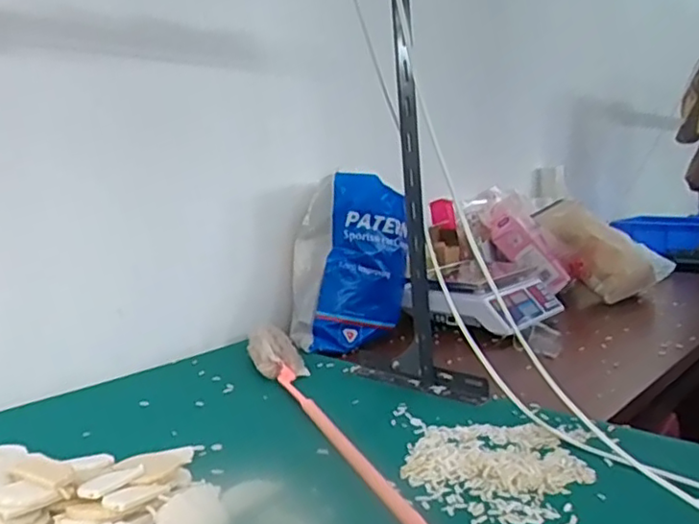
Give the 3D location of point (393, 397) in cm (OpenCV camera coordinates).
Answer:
(6.4, 19.8, 90.8)

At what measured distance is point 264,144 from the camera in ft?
3.92

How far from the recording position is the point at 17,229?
0.99m

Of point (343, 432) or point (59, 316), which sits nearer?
point (343, 432)

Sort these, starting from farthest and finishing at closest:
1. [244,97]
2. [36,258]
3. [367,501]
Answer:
1. [244,97]
2. [36,258]
3. [367,501]

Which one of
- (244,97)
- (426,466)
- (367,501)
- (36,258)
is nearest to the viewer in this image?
(367,501)

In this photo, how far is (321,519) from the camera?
598mm

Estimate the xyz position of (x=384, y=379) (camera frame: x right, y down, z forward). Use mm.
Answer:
(55, 186, 988)

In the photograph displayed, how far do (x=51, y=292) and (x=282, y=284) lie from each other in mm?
424

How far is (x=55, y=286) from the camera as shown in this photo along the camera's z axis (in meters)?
1.01

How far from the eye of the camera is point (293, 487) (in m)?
0.66

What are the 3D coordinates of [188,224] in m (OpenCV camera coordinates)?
(-0.293, -0.069, 1.137)

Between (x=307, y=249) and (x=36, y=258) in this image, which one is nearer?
(x=36, y=258)

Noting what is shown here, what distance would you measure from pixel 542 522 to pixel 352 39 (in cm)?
85.3

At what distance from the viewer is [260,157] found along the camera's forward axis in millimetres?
1196

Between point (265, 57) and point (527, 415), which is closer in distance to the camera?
point (527, 415)

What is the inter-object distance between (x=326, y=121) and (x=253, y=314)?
1.319 feet

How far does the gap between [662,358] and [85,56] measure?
109.7 cm

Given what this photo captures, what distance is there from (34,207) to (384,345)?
0.68m

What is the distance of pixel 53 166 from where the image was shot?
1022mm

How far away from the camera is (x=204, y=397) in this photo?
938 mm

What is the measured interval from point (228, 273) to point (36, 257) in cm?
33.0

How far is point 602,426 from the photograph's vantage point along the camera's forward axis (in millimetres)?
785
